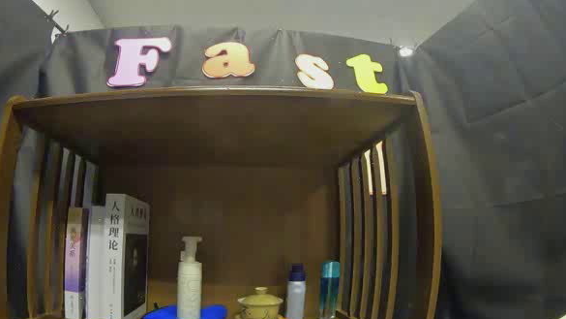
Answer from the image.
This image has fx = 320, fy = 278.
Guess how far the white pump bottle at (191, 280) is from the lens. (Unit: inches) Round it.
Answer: 20in
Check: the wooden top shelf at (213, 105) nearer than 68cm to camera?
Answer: yep
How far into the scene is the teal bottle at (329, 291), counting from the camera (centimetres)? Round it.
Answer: 56cm
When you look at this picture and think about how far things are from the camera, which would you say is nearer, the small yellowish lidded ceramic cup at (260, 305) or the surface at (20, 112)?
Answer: the surface at (20, 112)
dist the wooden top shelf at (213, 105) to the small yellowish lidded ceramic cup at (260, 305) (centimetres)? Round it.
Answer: 38cm
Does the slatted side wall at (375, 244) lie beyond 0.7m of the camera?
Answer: nope
